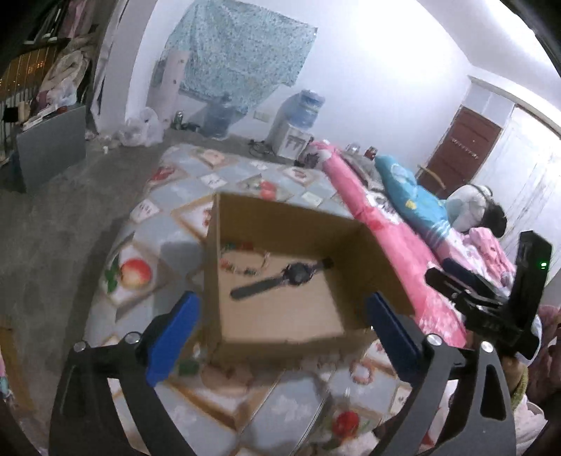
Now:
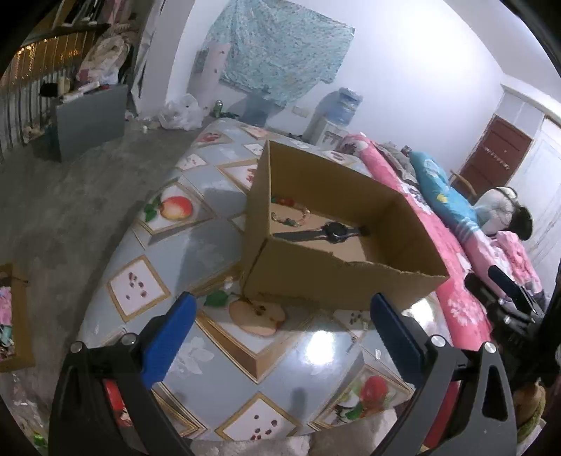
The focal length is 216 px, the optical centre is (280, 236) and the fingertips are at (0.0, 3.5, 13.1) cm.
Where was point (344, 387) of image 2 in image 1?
[317, 425]
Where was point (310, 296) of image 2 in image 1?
[274, 358]
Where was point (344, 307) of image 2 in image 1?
[310, 355]
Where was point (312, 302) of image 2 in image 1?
[277, 358]
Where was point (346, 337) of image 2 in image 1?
[314, 382]
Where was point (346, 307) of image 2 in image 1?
[312, 355]
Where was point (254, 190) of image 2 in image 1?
[208, 243]
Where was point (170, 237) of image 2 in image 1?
[134, 309]
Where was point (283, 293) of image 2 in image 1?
[247, 360]
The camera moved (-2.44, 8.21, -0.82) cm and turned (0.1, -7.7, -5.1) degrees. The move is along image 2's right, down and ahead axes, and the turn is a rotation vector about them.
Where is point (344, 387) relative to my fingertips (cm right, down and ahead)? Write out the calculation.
Same point in image 1: (317, 425)
Lens distortion: too large to triangulate
Estimated depth ~ 20.9 cm
Right of the camera ~ 7.8 cm
Down from the camera ~ 18.5 cm
Offset = (right, down, depth) - fingertips = (7.8, 18.5, 20.9) - (0.0, 3.5, 13.1) = (7.8, 15.0, 7.8) cm
Is that point where the fingertips would close? no
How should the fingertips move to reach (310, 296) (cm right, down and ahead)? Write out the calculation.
Same point in image 1: (274, 358)
Lens distortion: too large to triangulate
Estimated depth ~ 25.0 cm
Right of the camera ~ 3.6 cm
Down from the camera ~ 7.2 cm
Offset = (right, down, depth) - fingertips = (3.6, 7.2, 25.0) - (0.0, 3.5, 13.1) = (3.6, 3.7, 11.9) cm
Is that point where the fingertips would close? no
